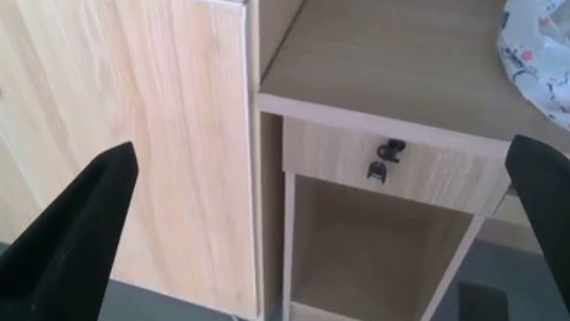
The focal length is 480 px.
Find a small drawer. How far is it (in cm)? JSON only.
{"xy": [451, 179], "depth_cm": 60.3}
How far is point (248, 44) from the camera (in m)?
0.54
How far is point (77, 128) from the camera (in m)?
0.72
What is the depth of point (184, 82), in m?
0.59
